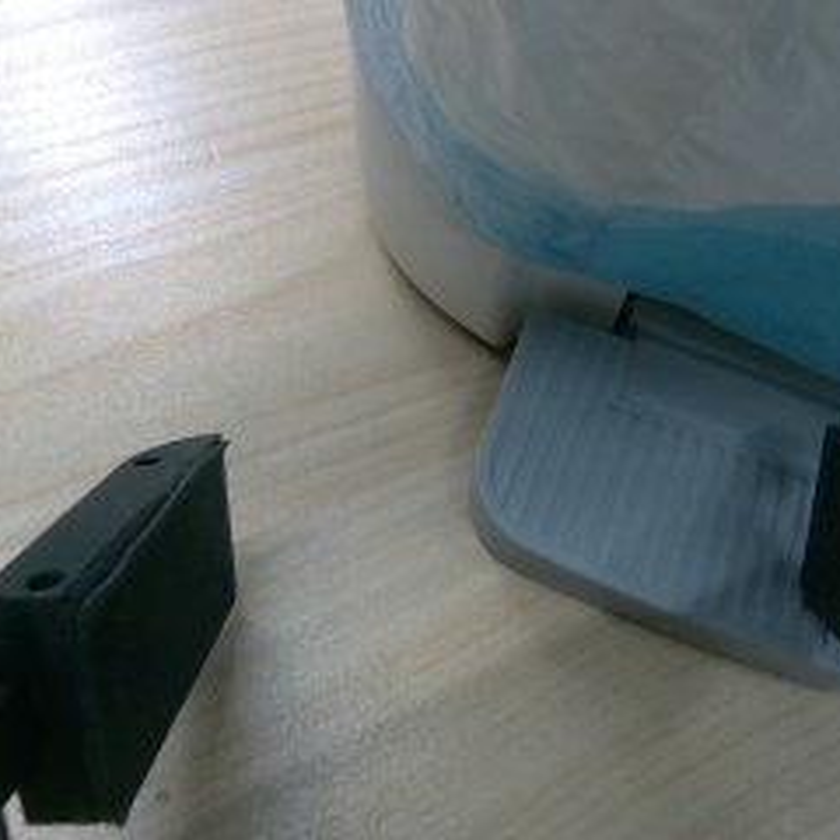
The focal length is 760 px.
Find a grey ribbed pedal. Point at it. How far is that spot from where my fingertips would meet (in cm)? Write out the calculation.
Where the fingertips would meet: at (523, 470), depth ≈ 11.4 cm
Grey ribbed pedal: at (652, 446), depth ≈ 10.1 cm
Forward = object depth − fingertip depth = 10.1 − 11.4 = -1.3 cm
Right of the fingertips ≈ 1.6 cm
Down from the fingertips ≈ -0.4 cm
Distance = √(forward² + right² + down²) = √((-1.3)² + 1.6² + (-0.4)²) = 2.1 cm
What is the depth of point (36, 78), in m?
0.16
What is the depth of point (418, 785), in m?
0.10
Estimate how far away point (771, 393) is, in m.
0.10
